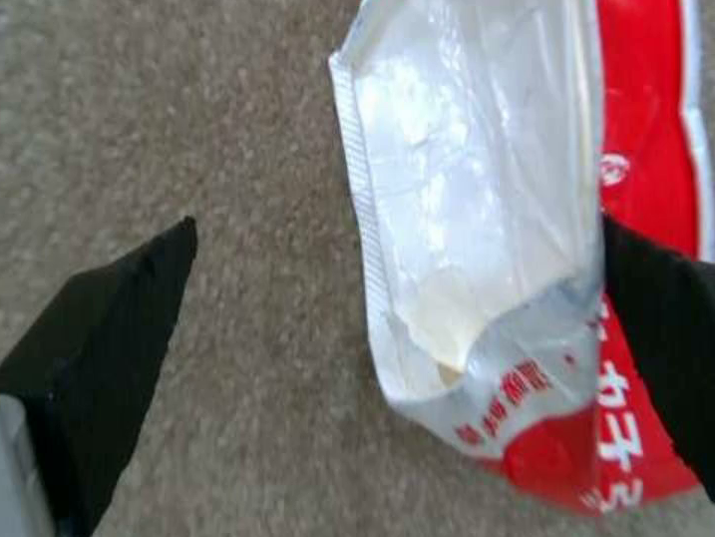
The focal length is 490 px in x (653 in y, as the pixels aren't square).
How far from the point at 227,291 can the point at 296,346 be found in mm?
24

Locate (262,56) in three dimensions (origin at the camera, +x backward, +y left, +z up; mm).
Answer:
(-142, 28, 48)

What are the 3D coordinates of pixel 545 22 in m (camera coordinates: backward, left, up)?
(-0.106, -0.042, 0.041)

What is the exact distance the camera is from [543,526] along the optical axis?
0.530 ft

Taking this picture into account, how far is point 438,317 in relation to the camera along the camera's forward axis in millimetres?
124

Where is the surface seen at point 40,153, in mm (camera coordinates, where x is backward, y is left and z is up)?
(-133, 89, 24)

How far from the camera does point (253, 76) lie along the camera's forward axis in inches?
5.56

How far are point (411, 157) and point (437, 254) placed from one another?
0.068 ft

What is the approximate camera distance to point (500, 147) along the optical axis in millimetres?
117

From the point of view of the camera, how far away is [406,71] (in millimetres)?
127

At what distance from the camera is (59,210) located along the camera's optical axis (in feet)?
0.441

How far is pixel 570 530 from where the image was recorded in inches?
6.40

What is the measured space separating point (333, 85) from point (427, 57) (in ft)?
0.097

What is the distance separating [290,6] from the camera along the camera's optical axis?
142 mm

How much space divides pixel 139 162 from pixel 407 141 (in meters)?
0.077

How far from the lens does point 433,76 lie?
12.4 cm

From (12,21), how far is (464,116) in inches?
4.94
